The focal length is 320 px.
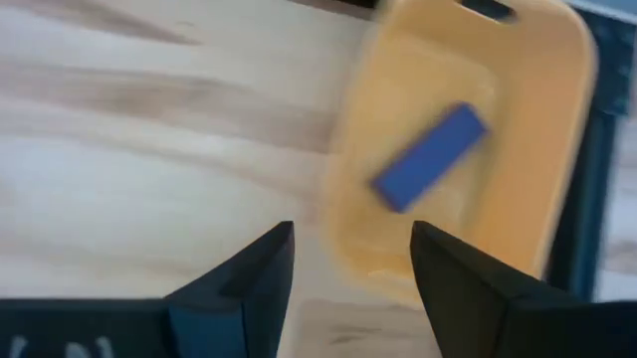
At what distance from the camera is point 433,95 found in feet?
0.680

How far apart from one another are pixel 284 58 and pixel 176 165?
0.092 m

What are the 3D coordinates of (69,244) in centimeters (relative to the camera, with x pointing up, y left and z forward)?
(-3.5, 14.1, 17.7)

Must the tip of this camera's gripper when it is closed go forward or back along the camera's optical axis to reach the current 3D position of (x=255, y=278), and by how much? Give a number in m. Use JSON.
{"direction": "back", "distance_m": 0.044}

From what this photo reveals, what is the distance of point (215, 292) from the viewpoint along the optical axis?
5.9 centimetres

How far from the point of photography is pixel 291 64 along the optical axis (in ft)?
0.650

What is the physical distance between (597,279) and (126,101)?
319 mm

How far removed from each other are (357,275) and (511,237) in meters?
0.089

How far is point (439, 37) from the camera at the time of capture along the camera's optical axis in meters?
0.191

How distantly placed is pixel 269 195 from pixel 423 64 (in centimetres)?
13.0

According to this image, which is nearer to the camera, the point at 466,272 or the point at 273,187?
the point at 466,272

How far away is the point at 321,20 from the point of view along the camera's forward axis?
0.202 m

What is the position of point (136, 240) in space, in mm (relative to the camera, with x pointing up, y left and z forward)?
(-34, 106, 182)

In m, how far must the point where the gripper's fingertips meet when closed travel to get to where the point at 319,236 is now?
0.092

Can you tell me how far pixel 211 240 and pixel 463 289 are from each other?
0.153 m

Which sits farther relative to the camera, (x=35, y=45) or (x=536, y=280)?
(x=35, y=45)

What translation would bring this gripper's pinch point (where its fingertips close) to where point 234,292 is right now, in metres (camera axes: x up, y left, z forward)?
(-0.002, 0.027, -0.049)

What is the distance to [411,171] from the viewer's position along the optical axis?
0.193 m

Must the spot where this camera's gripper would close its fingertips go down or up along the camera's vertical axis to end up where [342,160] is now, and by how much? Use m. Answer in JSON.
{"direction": "up", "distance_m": 0.031}

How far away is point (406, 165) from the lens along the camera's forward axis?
0.633 ft

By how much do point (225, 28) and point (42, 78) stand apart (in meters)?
0.105

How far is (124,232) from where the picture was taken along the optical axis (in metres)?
0.181

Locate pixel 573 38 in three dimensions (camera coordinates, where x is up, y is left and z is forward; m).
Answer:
(0.075, -0.132, 0.166)

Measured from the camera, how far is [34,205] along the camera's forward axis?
17.4cm

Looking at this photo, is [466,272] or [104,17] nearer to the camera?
[466,272]
